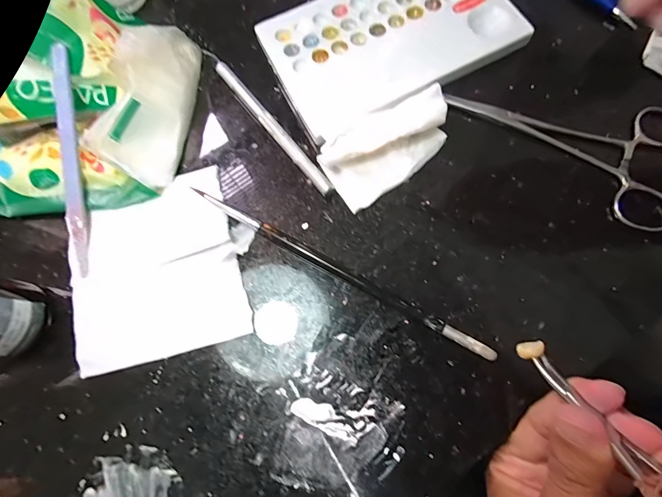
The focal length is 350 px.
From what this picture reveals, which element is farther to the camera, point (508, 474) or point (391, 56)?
point (391, 56)

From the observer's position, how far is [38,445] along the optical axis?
180 mm

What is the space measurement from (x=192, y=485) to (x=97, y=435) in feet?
0.183

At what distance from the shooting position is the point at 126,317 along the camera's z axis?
19.7 cm

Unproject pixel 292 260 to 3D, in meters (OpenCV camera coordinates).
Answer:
(-0.022, 0.007, 0.200)

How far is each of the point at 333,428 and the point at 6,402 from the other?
0.566 feet

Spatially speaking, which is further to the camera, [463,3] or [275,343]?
[463,3]

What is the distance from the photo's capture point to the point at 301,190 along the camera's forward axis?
212 millimetres

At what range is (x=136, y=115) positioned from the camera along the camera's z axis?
0.199 metres

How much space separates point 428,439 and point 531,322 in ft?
0.262

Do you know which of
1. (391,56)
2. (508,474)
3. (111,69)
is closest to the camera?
(508,474)

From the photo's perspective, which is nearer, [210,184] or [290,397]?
[290,397]

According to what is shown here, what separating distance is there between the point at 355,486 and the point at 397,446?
0.088ft

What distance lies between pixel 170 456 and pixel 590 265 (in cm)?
23.9

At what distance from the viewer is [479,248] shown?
198 mm

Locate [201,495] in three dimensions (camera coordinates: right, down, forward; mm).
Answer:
(-62, 119, 171)

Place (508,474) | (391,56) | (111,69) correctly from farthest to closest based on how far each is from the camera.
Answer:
(391,56) > (111,69) > (508,474)

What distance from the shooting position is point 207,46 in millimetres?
248

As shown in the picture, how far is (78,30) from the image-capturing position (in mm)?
217

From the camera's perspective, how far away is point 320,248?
203 millimetres

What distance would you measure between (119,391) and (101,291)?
5.7cm

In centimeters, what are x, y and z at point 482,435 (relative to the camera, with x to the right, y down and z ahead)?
(7.3, 9.1, 17.2)

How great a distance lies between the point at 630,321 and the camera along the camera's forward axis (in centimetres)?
18.2
